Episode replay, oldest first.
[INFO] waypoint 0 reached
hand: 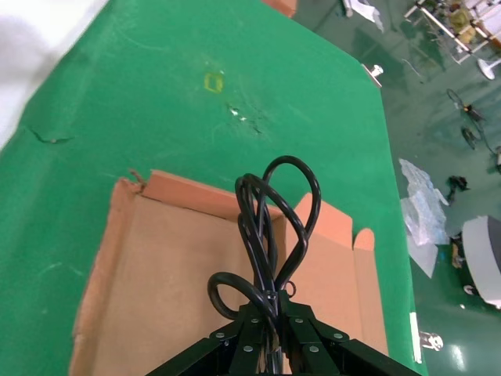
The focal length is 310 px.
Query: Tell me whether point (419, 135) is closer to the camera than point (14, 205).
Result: no
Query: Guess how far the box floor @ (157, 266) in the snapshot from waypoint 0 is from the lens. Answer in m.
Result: 0.35 metres
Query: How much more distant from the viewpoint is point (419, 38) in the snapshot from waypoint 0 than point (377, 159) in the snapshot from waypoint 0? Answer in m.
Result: 2.80 metres
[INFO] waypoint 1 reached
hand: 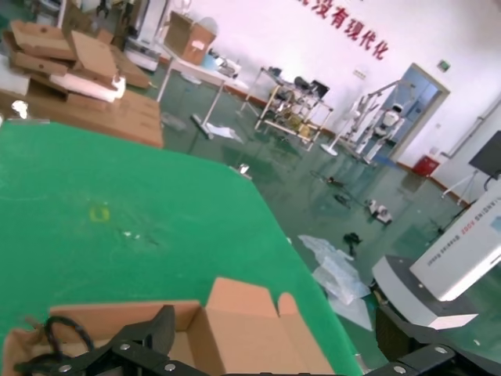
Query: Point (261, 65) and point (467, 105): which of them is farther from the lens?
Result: point (467, 105)
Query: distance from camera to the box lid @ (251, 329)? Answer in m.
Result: 0.45 metres
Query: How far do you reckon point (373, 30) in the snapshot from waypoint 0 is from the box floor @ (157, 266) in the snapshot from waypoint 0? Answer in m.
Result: 3.27 metres
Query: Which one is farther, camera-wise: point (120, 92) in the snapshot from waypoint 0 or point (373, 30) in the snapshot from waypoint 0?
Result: point (373, 30) in the snapshot from waypoint 0
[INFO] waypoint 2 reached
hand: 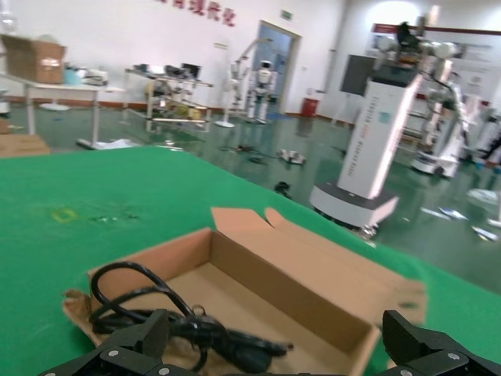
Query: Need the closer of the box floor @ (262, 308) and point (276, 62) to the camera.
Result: the box floor @ (262, 308)
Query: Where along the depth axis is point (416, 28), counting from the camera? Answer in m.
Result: 2.24 metres
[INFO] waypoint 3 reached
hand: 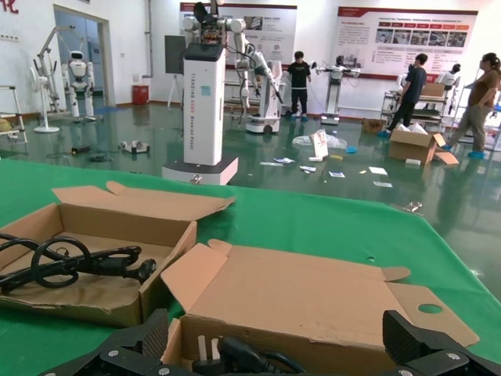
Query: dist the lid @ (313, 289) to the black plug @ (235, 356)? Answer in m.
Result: 0.15 metres
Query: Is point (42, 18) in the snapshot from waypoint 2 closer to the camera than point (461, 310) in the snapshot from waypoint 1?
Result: no
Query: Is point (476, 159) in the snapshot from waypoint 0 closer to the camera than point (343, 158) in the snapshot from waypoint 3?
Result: yes
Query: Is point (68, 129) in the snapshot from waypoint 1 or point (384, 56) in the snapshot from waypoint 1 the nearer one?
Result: point (68, 129) in the snapshot from waypoint 1
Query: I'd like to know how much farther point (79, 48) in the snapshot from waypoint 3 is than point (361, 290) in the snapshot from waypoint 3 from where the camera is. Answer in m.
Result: 4.72 metres
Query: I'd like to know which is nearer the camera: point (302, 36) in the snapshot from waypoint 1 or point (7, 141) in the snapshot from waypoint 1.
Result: point (7, 141) in the snapshot from waypoint 1
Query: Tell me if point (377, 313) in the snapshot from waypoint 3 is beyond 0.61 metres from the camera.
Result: no
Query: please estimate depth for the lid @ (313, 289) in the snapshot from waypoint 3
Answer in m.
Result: 0.38 metres
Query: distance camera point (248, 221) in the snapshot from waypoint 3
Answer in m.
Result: 0.62 metres
